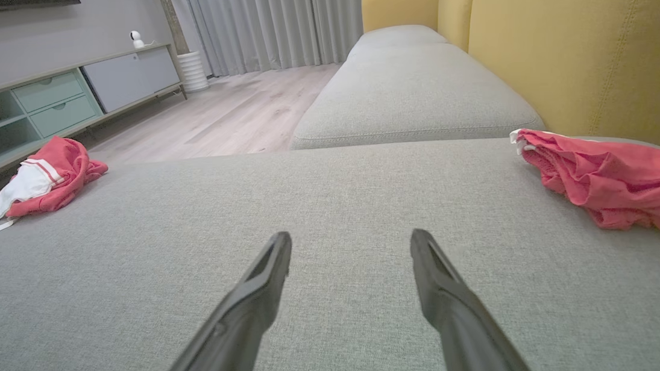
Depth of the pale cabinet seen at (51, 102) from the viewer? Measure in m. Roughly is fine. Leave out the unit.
1.85
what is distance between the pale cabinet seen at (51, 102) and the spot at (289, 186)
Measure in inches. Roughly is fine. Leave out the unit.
88
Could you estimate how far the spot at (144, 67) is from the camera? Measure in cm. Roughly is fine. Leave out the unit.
254
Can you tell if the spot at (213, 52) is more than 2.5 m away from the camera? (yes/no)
Yes.
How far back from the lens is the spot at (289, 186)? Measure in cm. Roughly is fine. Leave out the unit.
37
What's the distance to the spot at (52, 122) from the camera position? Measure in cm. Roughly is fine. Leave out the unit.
185
